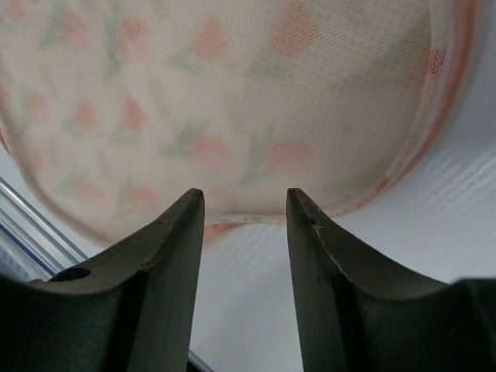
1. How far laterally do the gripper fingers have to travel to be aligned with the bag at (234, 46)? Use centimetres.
left 0.5 centimetres
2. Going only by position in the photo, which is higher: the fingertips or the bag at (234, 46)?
the bag at (234, 46)
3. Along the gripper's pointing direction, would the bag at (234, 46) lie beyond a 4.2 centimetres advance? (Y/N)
Y
